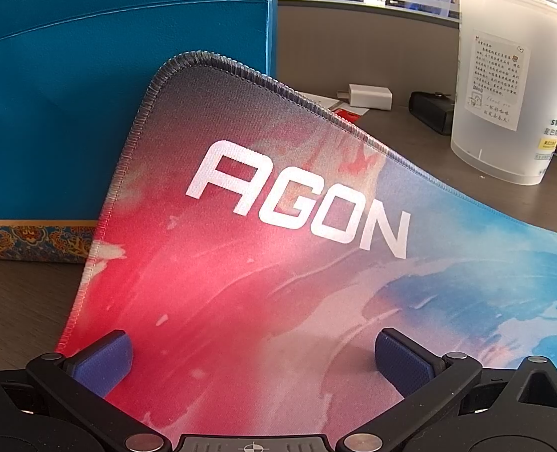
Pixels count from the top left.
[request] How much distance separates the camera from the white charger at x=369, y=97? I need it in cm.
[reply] 44.5 centimetres
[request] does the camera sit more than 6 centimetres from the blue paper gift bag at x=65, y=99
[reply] yes
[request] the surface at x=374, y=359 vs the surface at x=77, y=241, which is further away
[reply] the surface at x=77, y=241
